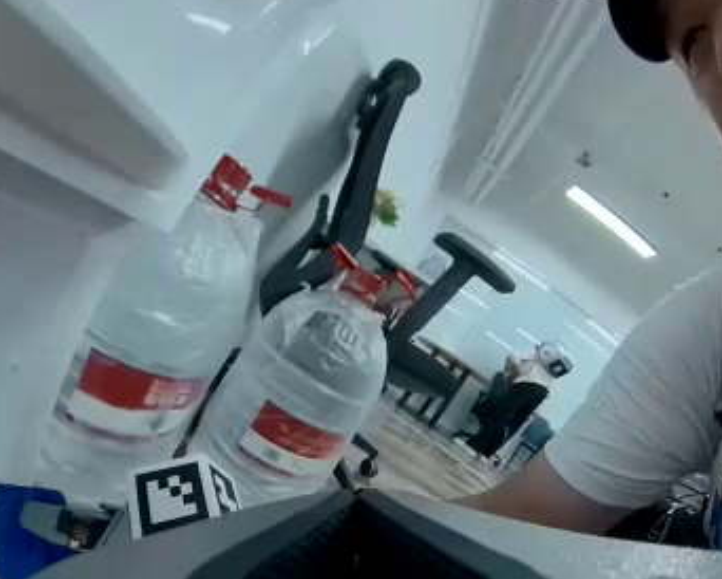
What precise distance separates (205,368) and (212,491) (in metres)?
0.225

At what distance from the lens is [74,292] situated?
0.216 meters

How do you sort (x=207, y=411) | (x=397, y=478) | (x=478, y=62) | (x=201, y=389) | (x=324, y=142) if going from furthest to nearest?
(x=478, y=62) > (x=397, y=478) > (x=324, y=142) > (x=207, y=411) > (x=201, y=389)

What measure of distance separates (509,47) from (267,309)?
2.959 metres

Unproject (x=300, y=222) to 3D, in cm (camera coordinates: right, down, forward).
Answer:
(-20.3, -22.8, 107.0)

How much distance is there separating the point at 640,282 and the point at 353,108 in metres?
4.746

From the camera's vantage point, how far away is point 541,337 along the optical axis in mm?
3855

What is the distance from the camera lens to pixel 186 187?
22.9 cm

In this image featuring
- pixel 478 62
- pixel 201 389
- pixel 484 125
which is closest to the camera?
pixel 201 389

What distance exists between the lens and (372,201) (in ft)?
2.606

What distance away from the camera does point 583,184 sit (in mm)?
3274

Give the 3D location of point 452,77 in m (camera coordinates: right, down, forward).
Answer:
(0.568, -1.343, 1.803)

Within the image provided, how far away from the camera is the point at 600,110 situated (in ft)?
7.859

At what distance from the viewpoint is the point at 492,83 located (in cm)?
267.5

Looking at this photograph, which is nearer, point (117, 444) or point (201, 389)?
point (117, 444)

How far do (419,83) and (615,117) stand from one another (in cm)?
282.8

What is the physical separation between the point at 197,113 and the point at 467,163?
13.352ft

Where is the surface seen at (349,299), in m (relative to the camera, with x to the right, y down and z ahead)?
(-0.020, 0.016, 0.540)

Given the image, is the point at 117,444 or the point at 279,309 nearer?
the point at 117,444

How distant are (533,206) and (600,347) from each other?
2.176 metres

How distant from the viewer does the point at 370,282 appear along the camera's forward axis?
0.575m

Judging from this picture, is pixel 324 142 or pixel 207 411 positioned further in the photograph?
pixel 324 142

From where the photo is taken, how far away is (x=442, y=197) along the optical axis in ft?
13.721
